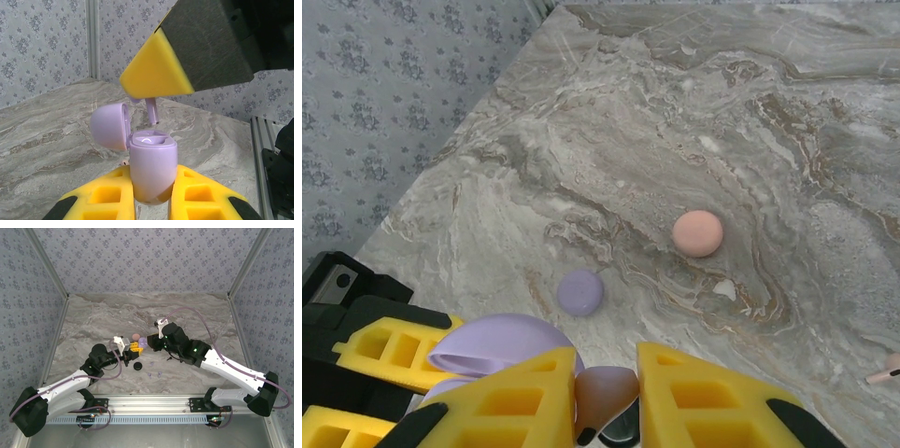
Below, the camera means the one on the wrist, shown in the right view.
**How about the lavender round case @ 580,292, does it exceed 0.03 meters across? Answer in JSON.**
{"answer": true}

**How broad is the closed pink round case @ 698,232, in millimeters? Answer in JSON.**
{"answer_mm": 50}

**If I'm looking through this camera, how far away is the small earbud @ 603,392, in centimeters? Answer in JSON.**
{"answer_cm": 8.8}

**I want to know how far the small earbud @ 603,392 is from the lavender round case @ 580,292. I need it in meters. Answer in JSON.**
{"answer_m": 0.288}

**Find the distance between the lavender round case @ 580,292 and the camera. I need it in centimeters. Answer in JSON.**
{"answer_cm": 37.4}

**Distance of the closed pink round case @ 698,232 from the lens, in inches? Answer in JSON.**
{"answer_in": 14.1}

